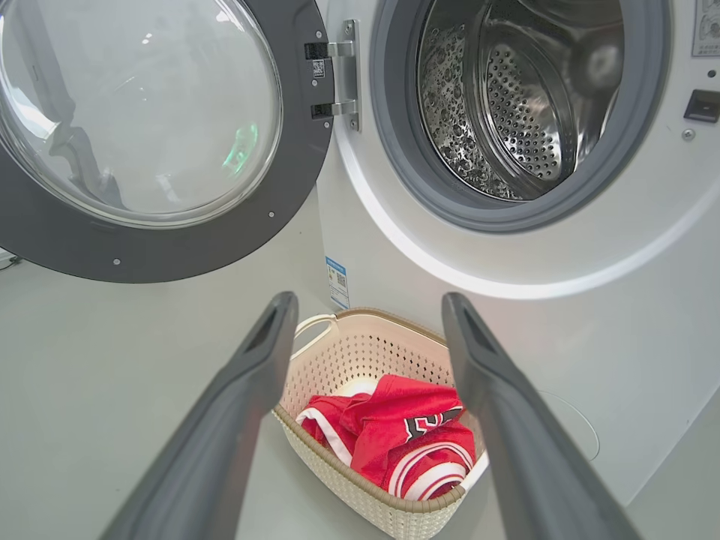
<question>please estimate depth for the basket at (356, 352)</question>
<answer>58.8 centimeters</answer>
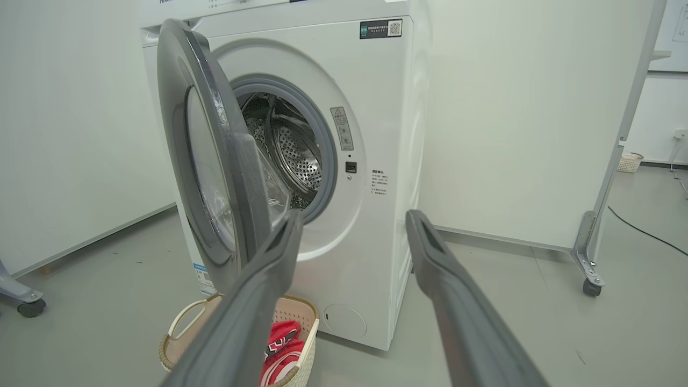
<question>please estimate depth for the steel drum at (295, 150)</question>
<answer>96.6 centimeters</answer>
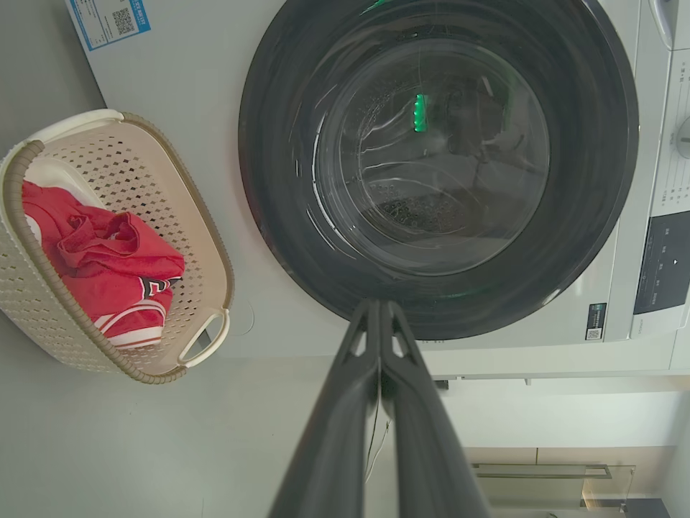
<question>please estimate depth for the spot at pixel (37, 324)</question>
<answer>36.9 centimeters</answer>
